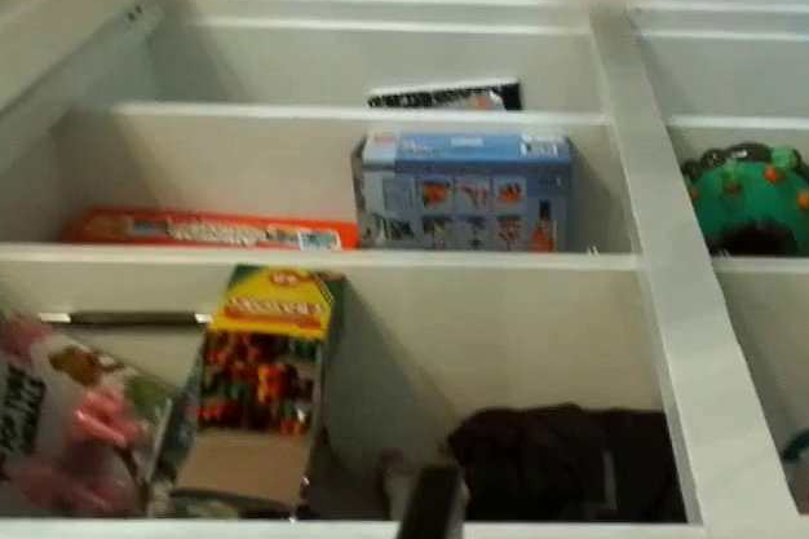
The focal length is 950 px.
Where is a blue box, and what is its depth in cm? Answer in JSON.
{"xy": [455, 190], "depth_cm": 87.6}
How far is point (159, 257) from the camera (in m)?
0.663
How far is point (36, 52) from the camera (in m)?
0.833
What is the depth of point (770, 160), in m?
0.914
